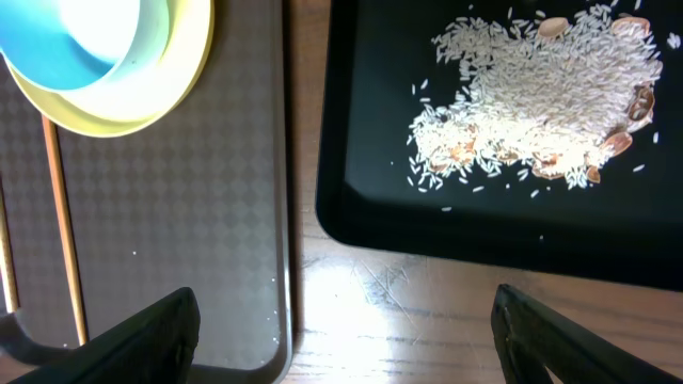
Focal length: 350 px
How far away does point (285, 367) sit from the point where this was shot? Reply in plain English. Along the camera's viewing axis, point (285, 367) is 27 cm out.
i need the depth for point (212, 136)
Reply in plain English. The camera is separated from point (212, 136) by 27 cm.
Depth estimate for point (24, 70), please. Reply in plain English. Point (24, 70) lies at roughly 24 cm from the camera.
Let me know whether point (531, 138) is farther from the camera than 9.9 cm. Yep
